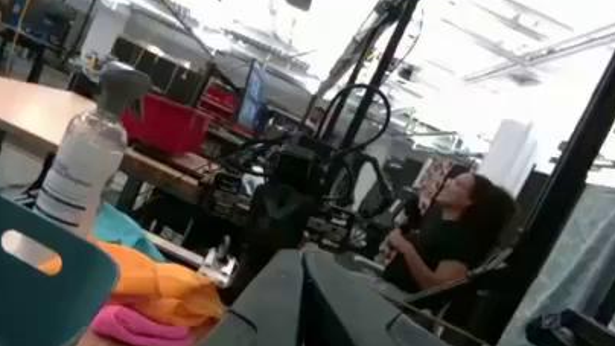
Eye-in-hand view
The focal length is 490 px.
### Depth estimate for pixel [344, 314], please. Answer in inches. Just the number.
2.9

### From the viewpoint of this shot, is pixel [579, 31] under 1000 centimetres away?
Yes.

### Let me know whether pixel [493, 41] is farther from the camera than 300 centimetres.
Yes.

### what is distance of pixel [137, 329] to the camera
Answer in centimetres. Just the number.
50.8

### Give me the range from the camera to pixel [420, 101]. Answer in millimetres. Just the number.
5635

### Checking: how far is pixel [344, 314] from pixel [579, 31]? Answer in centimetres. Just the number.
516.9

